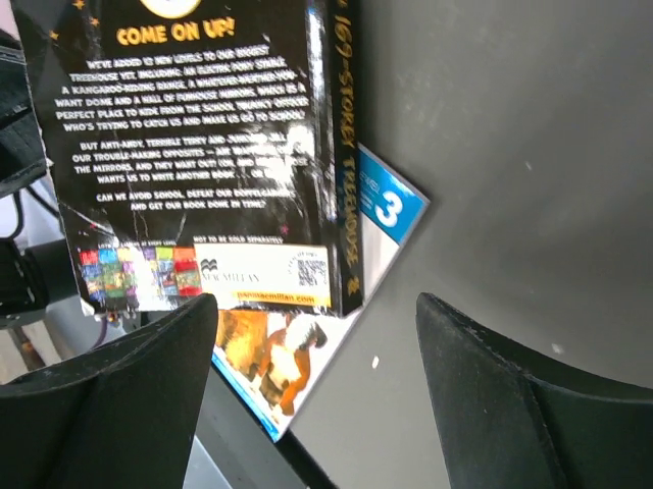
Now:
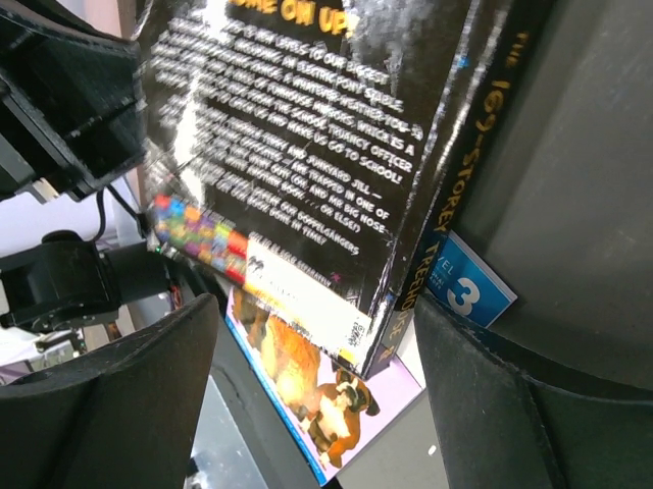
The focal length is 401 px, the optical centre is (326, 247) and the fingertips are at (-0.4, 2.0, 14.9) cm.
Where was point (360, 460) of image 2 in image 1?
[313, 399]
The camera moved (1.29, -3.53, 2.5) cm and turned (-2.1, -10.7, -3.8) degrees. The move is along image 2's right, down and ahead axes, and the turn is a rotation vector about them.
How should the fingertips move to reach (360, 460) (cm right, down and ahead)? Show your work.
Same point in image 1: (313, 399)
Lens distortion: small
With the camera's turn undone = (313, 399) rotated by (2.1, 10.7, 3.8) degrees = (378, 385)
Disparity in y = 385 - 460 = -75 px
Pixels from centre = 385 - 247 = 138 px
Depth = (focal length * move down - pixels from centre * move ahead) / disparity = (401 * (-3.53) - 138 * 2.5) / (-75) = (-1415.53 - 345) / (-75) = -1760.53 / (-75) = 23.5 cm
Right of the camera = (x - centre x) * depth / focal length = (360 - 326) * 23.5 / 401 = 2.0 cm
Down from the camera = (y - centre y) * depth / focal length = (460 - 247) * 23.5 / 401 = 12.5 cm
Offset = (right, down, depth) - fingertips = (2.0, 12.5, 23.5) - (-0.4, 2.0, 14.9) = (2.4, 10.5, 8.6) cm
Between the fingers? no
